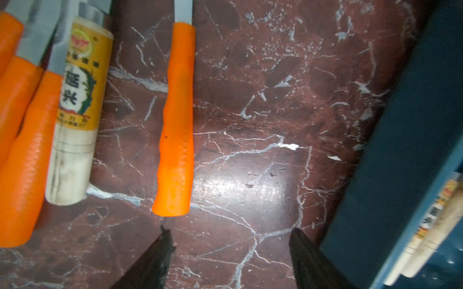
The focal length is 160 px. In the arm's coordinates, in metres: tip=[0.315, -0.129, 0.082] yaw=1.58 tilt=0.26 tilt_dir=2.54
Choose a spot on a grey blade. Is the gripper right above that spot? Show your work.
Grey blade: pixel (41, 24)
Going straight down, the gripper lands at: (220, 179)
Offset right in the picture ≈ -0.119 m
Offset up in the picture ≈ 0.119 m
Picture right, in the arm's axes = (cos(yaw), sin(yaw)) = (cos(1.58), sin(1.58)) = (-0.009, 1.000)
Picture up, in the arm's axes = (-sin(yaw), cos(yaw)) = (-1.000, -0.009)
Move = offset right × picture right + offset up × picture up = -0.119 × (-0.009, 1.000) + 0.119 × (-1.000, -0.009) = (-0.118, -0.120) m
New position = tip + move = (0.315, -0.129) + (-0.118, -0.120) = (0.197, -0.249) m
Distance to move = √((-0.118)² + (-0.120)²) = 0.168 m
Lined up (within 0.02 m)? 0.168 ≥ 0.02, so no
